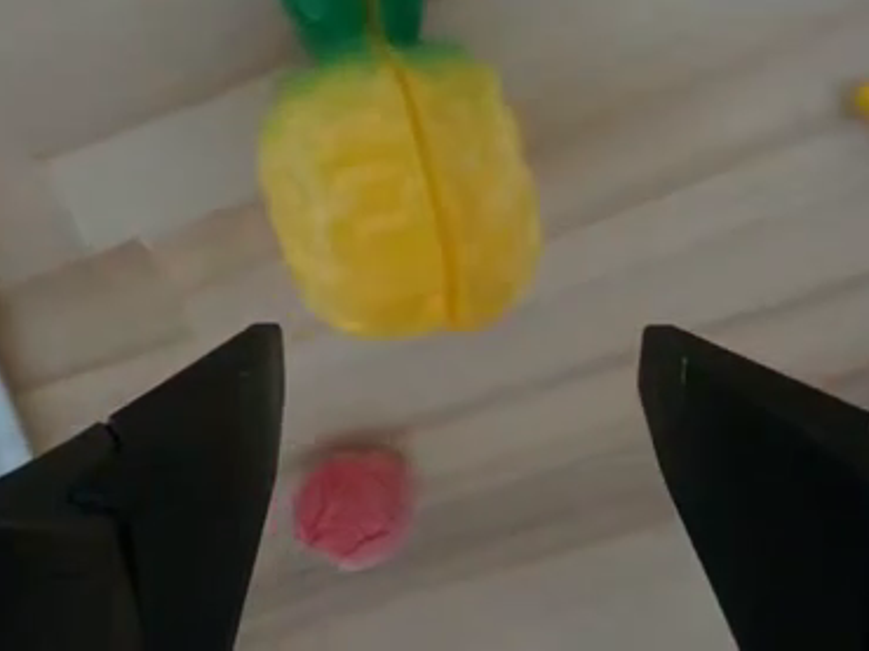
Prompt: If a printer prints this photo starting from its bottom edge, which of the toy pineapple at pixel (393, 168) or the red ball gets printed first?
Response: the red ball

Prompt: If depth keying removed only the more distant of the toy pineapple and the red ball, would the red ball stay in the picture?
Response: no

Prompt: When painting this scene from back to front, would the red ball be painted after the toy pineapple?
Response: no

